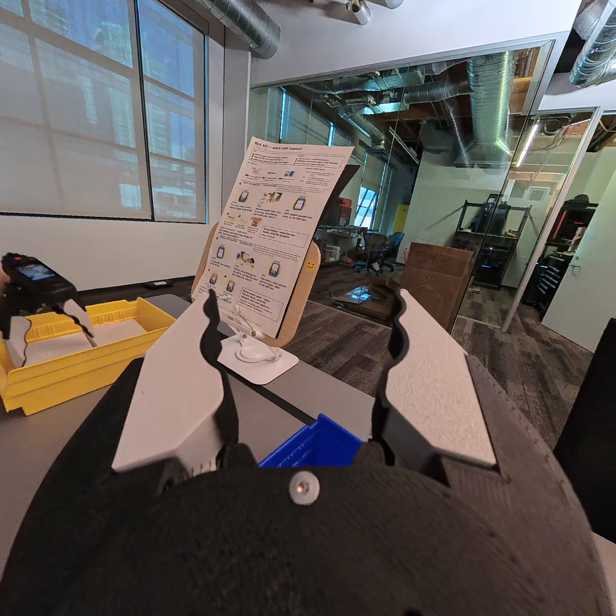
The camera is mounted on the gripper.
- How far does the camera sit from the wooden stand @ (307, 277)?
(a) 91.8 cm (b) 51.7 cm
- (b)
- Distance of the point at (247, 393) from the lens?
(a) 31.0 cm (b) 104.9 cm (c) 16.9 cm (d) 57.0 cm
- (d)
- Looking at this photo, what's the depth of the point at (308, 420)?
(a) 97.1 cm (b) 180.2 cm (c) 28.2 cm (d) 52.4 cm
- (d)
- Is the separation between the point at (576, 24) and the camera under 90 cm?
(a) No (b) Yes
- (a)
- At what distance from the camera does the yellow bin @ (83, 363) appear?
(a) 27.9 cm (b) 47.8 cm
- (b)
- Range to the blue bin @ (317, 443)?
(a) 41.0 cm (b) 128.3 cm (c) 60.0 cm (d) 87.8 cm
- (a)
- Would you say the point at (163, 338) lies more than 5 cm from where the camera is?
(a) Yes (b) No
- (a)
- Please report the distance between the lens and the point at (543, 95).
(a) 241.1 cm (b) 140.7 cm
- (a)
